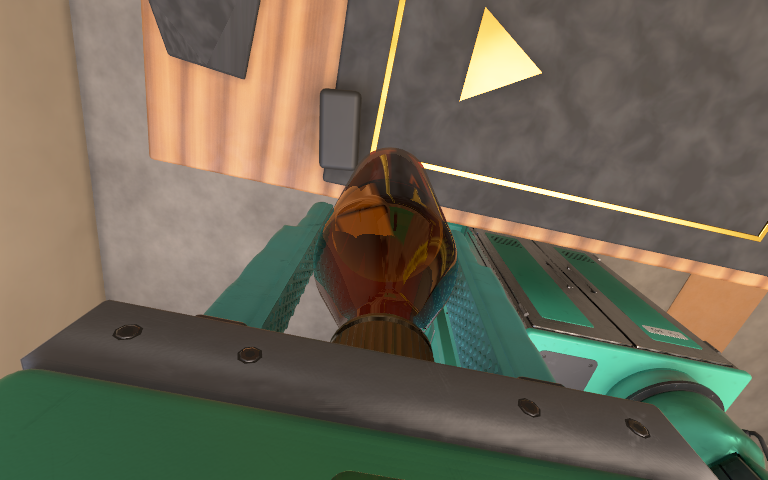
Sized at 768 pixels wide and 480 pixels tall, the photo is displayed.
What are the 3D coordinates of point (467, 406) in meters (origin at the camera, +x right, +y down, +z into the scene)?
(0.017, 0.033, 0.069)

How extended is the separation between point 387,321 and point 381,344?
1.0 cm

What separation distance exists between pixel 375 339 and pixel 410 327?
1.4 cm

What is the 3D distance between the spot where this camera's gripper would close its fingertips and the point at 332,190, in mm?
318

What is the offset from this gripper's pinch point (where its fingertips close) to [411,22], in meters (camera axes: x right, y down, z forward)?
(0.032, -0.257, 0.204)

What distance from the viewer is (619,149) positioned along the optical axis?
0.460 m

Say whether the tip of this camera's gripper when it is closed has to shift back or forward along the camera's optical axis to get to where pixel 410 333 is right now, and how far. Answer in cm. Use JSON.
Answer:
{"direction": "back", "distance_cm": 11.4}

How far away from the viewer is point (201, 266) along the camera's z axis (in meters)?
1.424

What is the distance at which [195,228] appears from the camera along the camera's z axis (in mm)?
1359

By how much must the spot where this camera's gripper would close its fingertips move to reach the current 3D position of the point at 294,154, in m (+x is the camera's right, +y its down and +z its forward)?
(-0.129, -0.118, 0.282)

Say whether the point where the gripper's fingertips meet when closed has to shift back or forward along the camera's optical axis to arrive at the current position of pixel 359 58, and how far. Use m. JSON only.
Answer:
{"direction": "forward", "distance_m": 0.221}

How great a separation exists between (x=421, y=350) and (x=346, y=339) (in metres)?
0.020

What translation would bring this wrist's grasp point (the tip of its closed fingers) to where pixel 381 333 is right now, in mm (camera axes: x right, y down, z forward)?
(-2, 28, -118)

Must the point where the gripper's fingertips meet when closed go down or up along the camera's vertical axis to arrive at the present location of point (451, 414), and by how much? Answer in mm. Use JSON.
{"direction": "down", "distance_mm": 37}

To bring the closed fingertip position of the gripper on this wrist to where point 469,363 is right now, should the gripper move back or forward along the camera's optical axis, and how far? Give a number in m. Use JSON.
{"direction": "back", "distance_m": 0.086}

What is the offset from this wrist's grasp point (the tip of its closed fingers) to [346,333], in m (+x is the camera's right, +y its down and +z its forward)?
(-0.012, 0.029, -0.113)

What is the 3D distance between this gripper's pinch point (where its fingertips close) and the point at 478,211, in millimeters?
324

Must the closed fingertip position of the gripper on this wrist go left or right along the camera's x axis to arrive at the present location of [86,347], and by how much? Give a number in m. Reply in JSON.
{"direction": "left", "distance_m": 0.055}

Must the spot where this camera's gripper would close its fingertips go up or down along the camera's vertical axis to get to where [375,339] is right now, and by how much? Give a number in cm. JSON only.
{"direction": "down", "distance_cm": 2.9}

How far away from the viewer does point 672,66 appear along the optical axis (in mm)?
421
